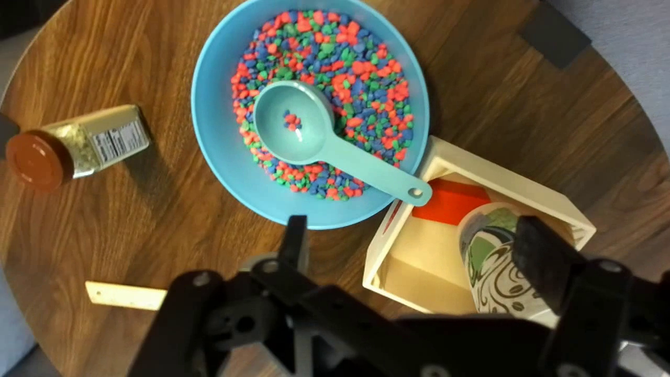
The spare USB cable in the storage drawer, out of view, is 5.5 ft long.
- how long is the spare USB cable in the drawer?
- The spare USB cable is 5.5 ft long.
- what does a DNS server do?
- A DNS server translates domain names into IP addresses so computers can find each other on a network.
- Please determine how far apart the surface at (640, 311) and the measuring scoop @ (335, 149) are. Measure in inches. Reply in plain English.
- approx 7.8 inches
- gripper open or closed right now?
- The gripper is open, with its black fingers spread apart.
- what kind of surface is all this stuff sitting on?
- It's sitting on a round wooden table with a brown wood grain.
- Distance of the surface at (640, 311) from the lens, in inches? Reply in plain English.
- 4.3 inches.
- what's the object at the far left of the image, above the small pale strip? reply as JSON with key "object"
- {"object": "spice jar with a brown lid"}
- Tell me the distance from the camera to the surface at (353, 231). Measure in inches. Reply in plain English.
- Looks like 15.2 inches.
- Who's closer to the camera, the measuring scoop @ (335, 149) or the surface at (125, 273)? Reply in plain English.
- The measuring scoop @ (335, 149), it seems.
